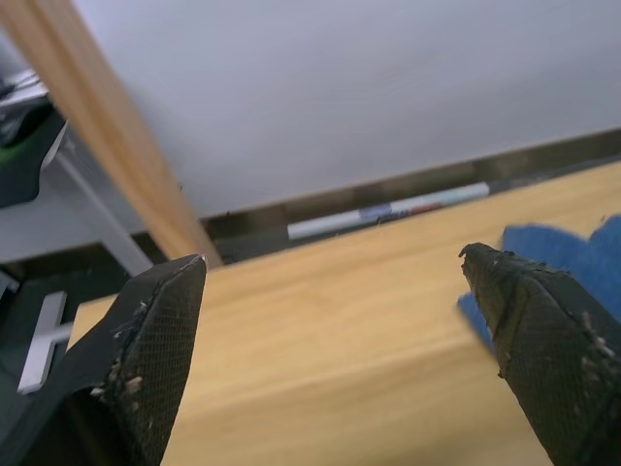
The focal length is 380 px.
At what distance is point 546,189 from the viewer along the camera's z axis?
11.40 inches

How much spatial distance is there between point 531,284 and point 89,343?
0.08 metres

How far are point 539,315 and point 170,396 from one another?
0.07 metres

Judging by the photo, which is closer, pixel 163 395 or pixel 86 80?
pixel 163 395

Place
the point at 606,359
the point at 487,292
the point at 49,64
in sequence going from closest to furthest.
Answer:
the point at 606,359 < the point at 487,292 < the point at 49,64

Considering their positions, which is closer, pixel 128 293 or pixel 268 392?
pixel 128 293

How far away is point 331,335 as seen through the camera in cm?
25.3

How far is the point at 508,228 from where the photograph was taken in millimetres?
266

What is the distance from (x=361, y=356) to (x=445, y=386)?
52mm

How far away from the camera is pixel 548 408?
0.07m

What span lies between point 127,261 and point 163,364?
951 millimetres

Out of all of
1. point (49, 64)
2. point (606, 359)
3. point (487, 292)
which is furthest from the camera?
point (49, 64)

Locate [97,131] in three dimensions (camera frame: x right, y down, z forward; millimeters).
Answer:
(-132, -60, 238)

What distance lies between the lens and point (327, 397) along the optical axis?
22.7 cm

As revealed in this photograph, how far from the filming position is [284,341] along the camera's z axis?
25.8cm

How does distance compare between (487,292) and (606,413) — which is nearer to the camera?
(606,413)

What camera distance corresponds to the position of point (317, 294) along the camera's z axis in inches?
10.90

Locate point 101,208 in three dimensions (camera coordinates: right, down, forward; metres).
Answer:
(-0.444, -0.041, 0.818)

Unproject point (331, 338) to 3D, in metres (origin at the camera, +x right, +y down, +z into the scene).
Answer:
(0.015, 0.073, 0.252)

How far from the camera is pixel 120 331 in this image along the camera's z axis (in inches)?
2.52

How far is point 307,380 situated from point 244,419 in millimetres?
44

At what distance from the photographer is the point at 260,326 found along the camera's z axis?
0.27 metres

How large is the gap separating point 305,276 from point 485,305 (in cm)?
20.5
